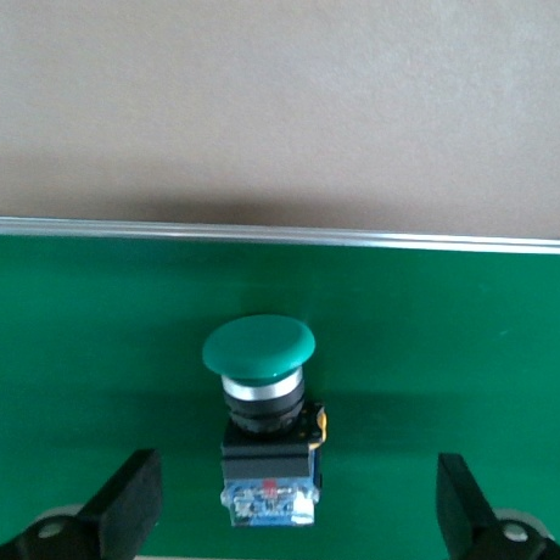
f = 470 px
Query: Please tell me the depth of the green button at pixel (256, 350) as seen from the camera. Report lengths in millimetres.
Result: That's 165 millimetres.
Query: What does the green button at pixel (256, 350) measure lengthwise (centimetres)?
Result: Roughly 3.9 centimetres at its longest.
